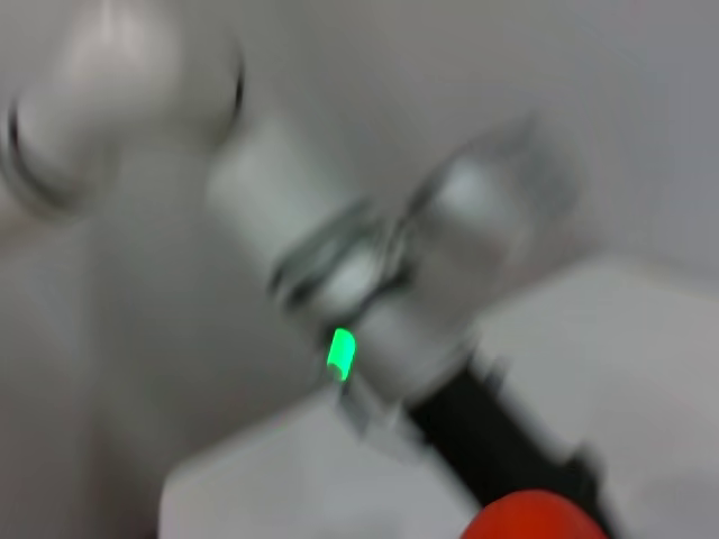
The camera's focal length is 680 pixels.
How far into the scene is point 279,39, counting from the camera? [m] 0.952 meters
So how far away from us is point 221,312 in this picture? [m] 1.052 meters
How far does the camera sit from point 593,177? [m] 0.800 meters
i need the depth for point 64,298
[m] 1.018 meters
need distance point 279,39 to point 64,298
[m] 0.492 meters
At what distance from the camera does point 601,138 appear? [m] 0.754 meters
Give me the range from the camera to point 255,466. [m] 0.727 meters
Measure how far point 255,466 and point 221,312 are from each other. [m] 0.370 meters
